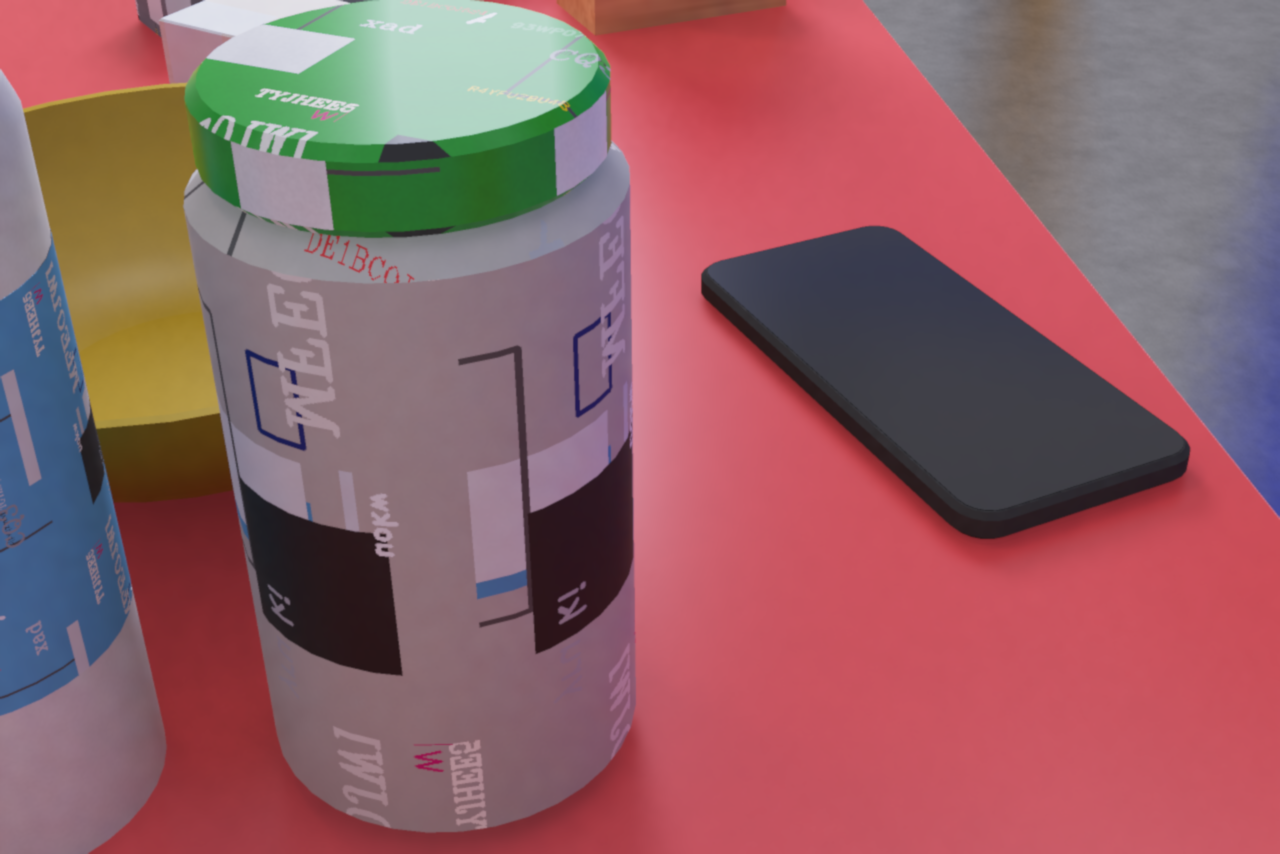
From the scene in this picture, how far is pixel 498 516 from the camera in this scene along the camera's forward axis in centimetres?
26.9

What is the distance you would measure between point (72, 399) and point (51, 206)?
0.747 feet

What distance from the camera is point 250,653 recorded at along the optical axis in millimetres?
357

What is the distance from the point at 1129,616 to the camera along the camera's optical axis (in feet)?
1.200

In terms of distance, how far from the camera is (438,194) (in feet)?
0.782

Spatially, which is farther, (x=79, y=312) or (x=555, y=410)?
(x=79, y=312)

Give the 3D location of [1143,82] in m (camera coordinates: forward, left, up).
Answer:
(2.826, -0.874, 0.598)

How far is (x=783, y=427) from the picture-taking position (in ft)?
1.415

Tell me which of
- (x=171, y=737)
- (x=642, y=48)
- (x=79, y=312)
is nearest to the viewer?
(x=171, y=737)

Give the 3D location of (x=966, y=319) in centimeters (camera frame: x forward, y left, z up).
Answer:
(46.2, -9.3, 3.1)

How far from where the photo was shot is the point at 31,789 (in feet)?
0.968

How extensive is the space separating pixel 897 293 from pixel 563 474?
0.225m

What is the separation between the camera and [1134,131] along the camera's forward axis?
264.9cm

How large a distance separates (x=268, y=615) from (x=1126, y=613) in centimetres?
19.1

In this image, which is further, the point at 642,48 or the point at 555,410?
the point at 642,48

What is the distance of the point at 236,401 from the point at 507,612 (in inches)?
2.28

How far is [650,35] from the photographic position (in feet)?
2.233

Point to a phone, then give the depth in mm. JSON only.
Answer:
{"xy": [944, 381], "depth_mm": 434}
